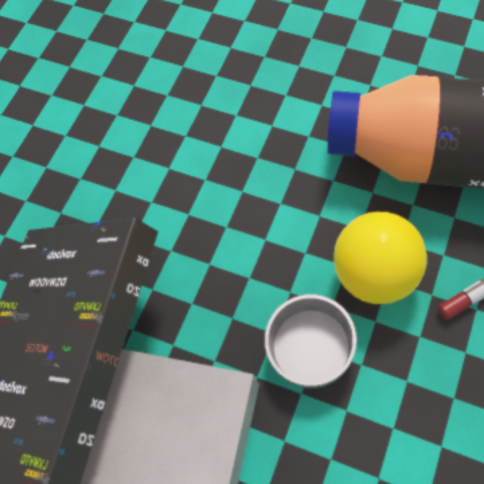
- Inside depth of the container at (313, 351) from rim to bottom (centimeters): 1.5 cm
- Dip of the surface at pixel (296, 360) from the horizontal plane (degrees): 0°
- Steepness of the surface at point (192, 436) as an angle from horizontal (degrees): 0°
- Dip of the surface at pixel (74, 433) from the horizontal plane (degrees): 59°
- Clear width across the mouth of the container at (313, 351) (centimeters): 3.6 cm
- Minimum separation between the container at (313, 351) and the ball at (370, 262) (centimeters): 0.7 cm
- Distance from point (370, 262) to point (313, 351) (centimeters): 5.1 cm
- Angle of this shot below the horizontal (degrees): 67°
